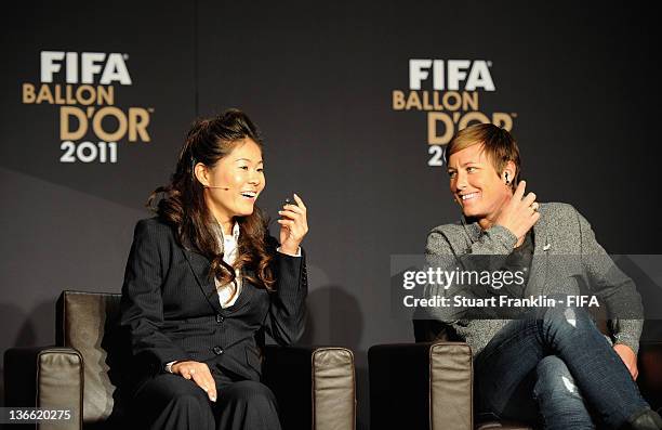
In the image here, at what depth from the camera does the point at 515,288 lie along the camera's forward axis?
21.1 ft

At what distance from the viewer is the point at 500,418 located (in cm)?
592

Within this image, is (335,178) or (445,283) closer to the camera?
(445,283)

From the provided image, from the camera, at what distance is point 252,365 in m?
6.11

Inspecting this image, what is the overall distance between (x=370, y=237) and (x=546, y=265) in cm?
266

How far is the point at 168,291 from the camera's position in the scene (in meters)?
6.09

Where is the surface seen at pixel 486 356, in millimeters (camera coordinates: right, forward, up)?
(470, 6160, -429)

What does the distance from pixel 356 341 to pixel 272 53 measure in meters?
1.33

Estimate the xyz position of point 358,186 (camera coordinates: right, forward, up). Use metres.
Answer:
(0.12, 9.11, 0.13)

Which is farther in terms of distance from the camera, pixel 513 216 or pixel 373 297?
pixel 373 297

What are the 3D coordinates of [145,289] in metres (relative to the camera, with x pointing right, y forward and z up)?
(-0.54, 5.97, -0.22)

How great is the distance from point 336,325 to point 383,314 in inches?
8.9

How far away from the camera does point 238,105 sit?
29.4 feet

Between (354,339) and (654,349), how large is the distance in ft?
8.91

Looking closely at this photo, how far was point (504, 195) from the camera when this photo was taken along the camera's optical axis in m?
6.70

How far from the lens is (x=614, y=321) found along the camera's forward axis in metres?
6.50

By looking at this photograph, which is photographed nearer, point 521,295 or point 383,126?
point 521,295

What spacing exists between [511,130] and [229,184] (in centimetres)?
330

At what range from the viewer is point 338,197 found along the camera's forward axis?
9078 millimetres

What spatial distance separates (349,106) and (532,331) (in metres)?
3.44

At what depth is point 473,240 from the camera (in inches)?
259
